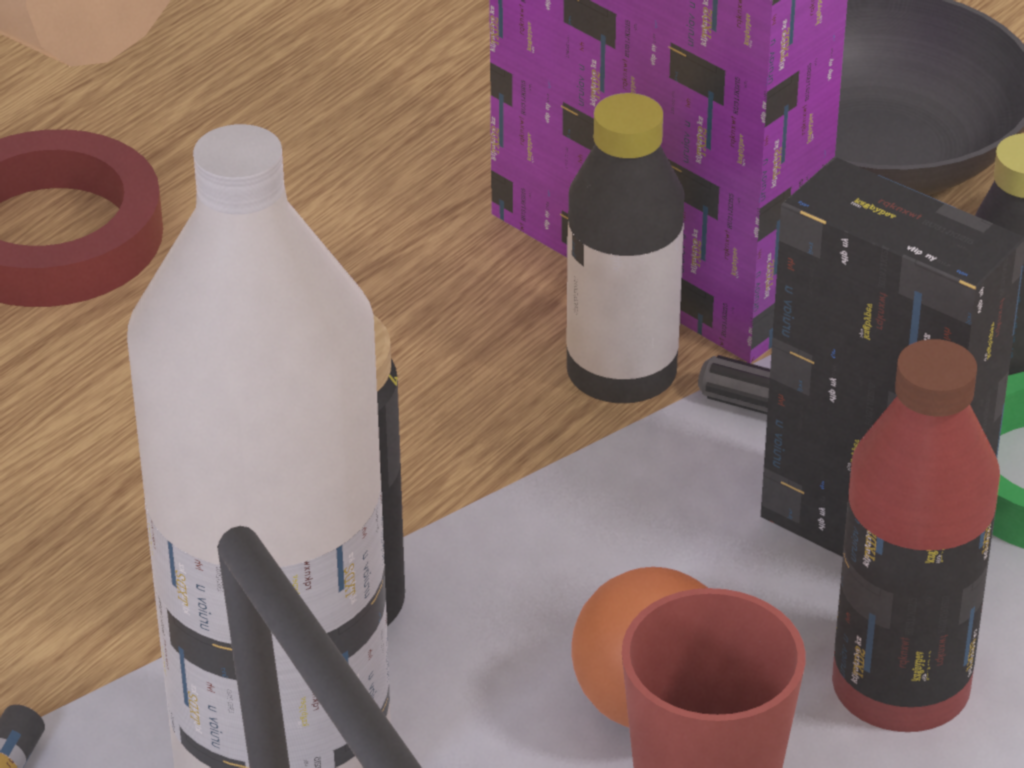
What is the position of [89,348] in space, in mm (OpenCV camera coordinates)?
(-198, -17, 1470)

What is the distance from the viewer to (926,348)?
1.199 metres

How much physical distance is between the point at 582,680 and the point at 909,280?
0.679 ft

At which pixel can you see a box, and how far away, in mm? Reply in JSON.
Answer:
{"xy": [856, 321], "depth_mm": 1276}

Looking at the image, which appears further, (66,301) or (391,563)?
(66,301)

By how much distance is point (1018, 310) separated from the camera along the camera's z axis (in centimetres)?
140.2

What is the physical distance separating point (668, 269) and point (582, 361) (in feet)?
0.216

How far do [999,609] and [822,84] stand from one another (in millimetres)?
245

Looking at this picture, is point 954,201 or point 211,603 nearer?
point 211,603

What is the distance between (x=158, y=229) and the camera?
1.521 metres

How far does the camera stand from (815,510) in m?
1.355

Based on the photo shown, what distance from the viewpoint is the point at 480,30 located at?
166.5 cm

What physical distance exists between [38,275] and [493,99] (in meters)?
0.231

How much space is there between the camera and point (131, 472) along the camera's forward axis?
55.31 inches

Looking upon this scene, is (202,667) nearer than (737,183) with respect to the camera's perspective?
Yes

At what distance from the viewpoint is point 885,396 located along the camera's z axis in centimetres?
128.9

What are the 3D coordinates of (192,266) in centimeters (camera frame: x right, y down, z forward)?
(-11.0, -4.1, 108.1)

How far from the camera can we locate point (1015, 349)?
1417mm
